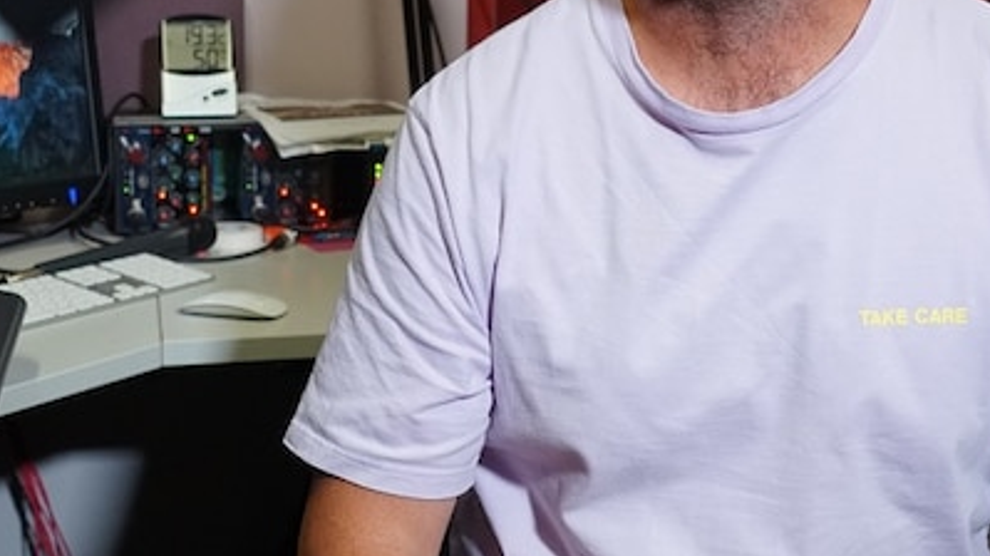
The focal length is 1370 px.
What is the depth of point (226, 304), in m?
1.578
